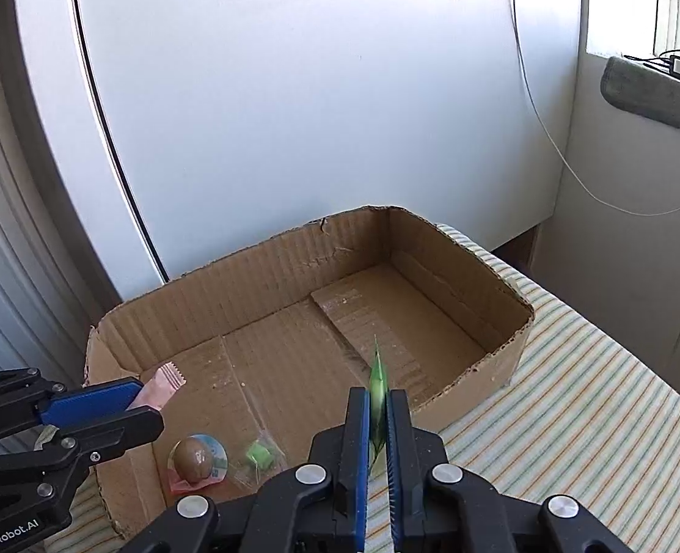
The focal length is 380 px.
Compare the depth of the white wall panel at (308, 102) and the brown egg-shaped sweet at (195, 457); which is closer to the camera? The brown egg-shaped sweet
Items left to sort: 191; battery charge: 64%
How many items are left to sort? There are 191 items left to sort.
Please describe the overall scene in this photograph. Two dark robotic grippers are positioned over an open cardboard box resting on a striped cloth. One gripper holds a pink-wrapped item and the other holds a green-wrapped item, while a round brown item and a small green item in clear wrapping lie inside the box. Pale, smooth surfaces and a thin hanging cable are visible in the background.
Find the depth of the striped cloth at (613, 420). About 0.187 metres
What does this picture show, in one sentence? The picture shows robotic grippers handling small wrapped items at an open cardboard box on a striped surface.
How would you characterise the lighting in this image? Bright, with daylight from the upper right.
